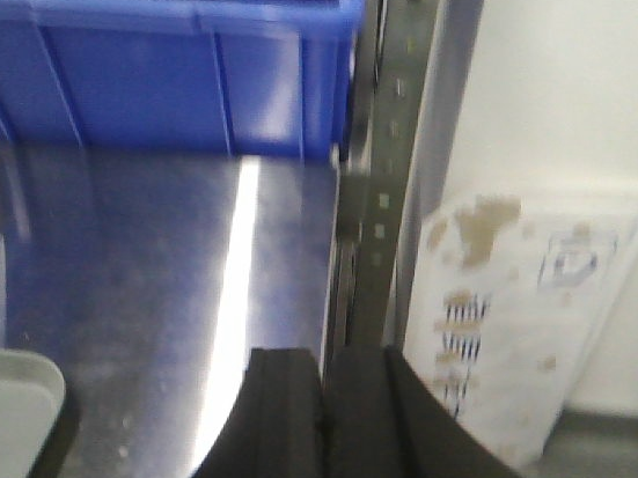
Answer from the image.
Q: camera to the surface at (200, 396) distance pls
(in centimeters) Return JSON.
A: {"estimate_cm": 32.7}
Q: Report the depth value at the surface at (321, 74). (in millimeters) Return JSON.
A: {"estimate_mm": 470}
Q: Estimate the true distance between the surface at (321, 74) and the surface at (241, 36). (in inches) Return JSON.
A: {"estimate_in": 2.8}
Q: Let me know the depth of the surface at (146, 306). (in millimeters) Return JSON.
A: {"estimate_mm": 377}
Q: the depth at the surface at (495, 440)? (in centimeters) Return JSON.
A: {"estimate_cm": 108.2}
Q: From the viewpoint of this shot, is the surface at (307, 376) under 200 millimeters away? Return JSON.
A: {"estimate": true}
